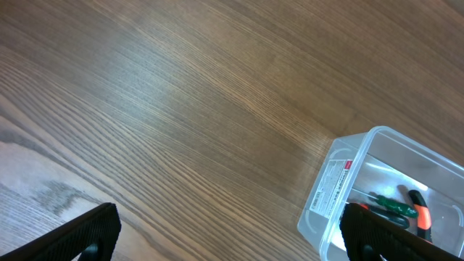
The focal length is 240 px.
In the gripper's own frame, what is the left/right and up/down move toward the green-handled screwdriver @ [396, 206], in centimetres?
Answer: Move 26.3 centimetres right and 20.0 centimetres down.
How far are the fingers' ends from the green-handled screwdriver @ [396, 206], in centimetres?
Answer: I'd put it at 39.1 centimetres.
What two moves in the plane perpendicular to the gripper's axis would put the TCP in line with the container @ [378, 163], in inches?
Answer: You'd move 9.5 inches right and 5.7 inches down.
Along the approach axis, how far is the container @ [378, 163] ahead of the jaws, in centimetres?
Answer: 25.3 centimetres more.
